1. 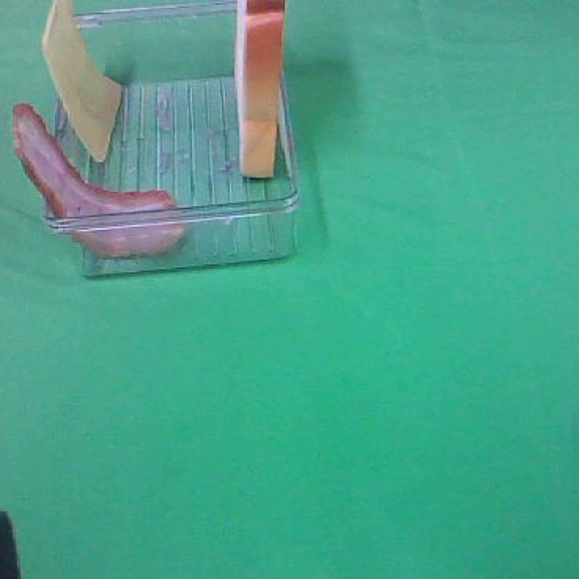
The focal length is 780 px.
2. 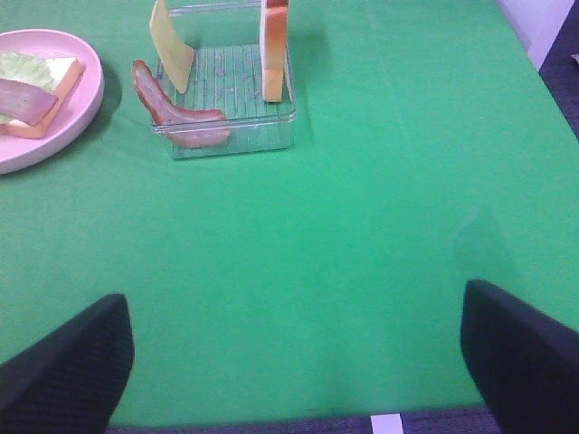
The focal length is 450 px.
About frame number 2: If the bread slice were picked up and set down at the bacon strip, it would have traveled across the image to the left.
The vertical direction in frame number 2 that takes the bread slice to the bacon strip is down.
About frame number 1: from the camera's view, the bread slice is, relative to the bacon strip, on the right.
